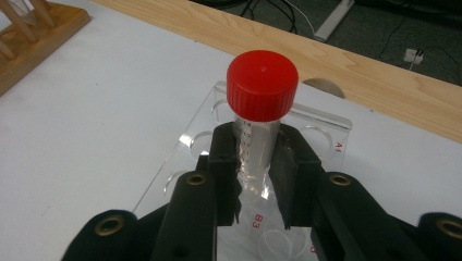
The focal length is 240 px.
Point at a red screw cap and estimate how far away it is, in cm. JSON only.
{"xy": [262, 79], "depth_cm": 5.4}
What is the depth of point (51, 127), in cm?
21.8
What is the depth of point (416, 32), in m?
1.240
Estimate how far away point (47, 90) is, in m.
0.244
